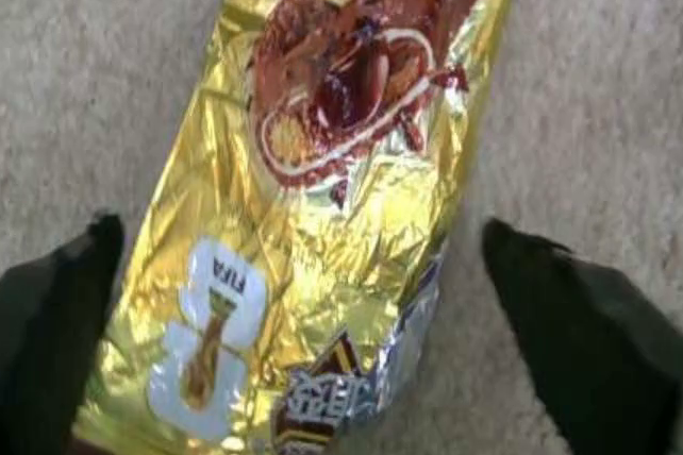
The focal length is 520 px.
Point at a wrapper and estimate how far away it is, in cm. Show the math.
Pixel: (307, 212)
Endpoints: (176, 135), (449, 230)
Size in pixels = sqrt((449 - 176)^2 + (230 - 135)^2) = 289 px
True size: about 6.5 cm
Depth = focal length * true size / size in pixels = 520 * 6.5 / 289 = 11.7 cm
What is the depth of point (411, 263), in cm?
11.5
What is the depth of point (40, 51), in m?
0.144
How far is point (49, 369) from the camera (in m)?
0.091
